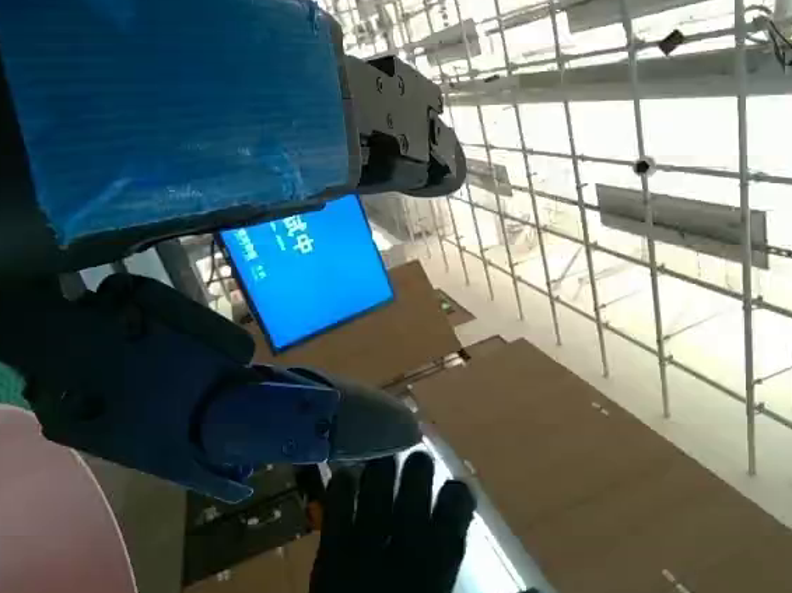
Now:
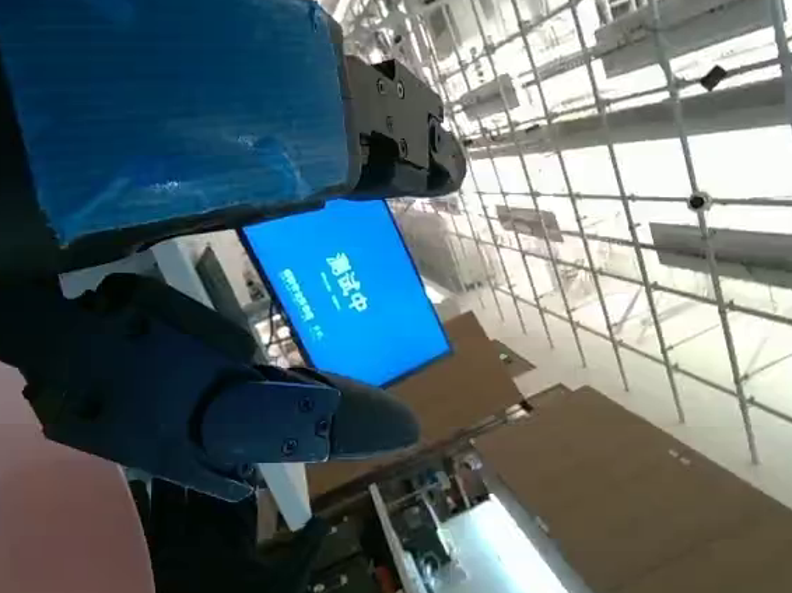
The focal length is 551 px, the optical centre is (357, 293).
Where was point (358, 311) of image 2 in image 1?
[303, 253]
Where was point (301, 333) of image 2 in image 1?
[244, 274]
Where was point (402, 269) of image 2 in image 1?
[353, 217]
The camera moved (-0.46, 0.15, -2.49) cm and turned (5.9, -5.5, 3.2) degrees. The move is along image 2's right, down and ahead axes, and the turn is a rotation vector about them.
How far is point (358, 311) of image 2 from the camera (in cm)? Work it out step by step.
Same point in image 1: (303, 253)
Lens distortion: small
With the camera's turn undone = (303, 253) rotated by (-5.9, 5.5, -3.2) degrees = (356, 311)
Disparity in x = 356 − 358 = -2 px, too small to triangulate
Depth ≈ 131.9 cm
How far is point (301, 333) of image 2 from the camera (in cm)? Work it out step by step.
Same point in image 1: (244, 274)
Lens distortion: small
With the camera's turn undone = (244, 274) rotated by (-5.9, 5.5, -3.2) degrees = (299, 335)
Disparity in x = 299 − 301 = -2 px, too small to triangulate
Depth ≈ 129.7 cm
